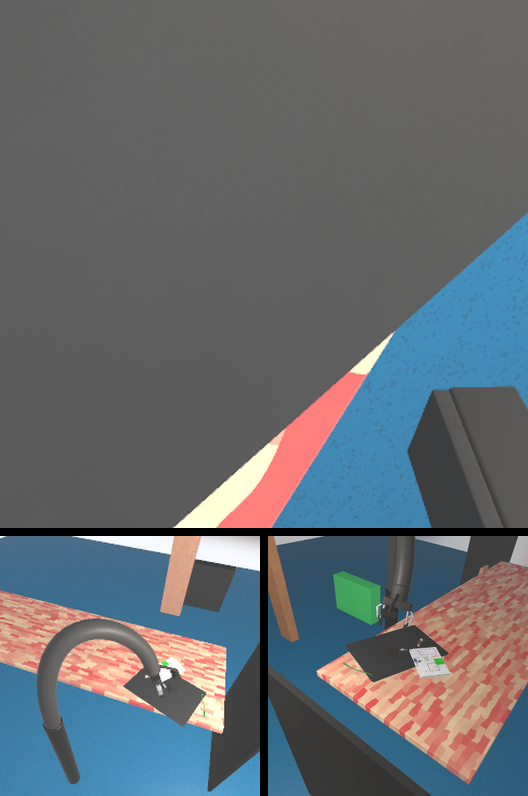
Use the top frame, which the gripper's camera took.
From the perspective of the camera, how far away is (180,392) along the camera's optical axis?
184mm

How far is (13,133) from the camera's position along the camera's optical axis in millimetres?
152

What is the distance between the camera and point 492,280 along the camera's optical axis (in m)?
1.16

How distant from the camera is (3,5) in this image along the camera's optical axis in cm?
14.4

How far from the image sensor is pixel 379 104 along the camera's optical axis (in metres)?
0.17

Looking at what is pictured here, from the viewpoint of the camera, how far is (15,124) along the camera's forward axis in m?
0.15

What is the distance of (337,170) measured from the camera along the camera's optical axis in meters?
0.17

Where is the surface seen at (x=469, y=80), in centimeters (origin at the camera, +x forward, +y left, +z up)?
(17.7, -4.4, 4.0)

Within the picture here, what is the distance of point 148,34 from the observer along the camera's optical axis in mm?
153

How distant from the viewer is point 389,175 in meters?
0.18
